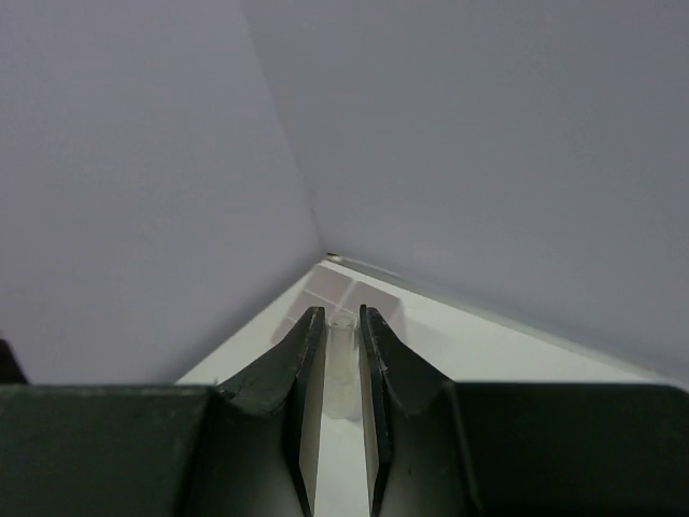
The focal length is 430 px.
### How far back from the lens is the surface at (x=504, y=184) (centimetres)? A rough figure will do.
58 centimetres

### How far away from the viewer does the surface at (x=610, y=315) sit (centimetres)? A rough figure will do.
59 centimetres

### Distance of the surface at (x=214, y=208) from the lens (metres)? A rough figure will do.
0.81 metres

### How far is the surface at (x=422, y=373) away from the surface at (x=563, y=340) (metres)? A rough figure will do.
0.66 metres

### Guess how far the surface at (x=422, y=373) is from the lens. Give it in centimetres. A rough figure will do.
9 centimetres

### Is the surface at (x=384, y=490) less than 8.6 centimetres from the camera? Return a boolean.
true

